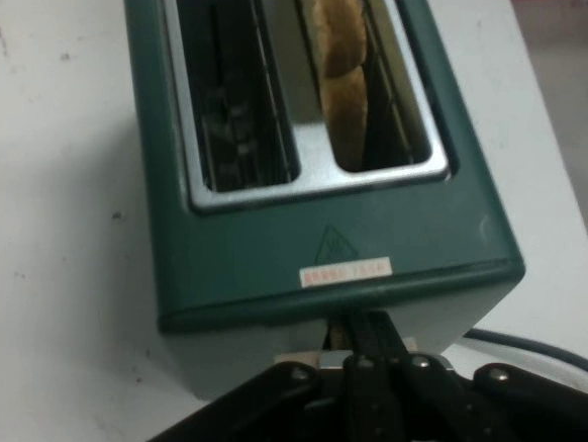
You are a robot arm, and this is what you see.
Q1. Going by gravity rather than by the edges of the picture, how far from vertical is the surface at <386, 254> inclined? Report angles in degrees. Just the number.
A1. 87

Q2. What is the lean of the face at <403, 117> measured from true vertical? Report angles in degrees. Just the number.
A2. 12

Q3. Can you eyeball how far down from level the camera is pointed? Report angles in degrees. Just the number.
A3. 65

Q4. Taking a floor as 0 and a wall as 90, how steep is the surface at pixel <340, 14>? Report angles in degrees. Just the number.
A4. 53

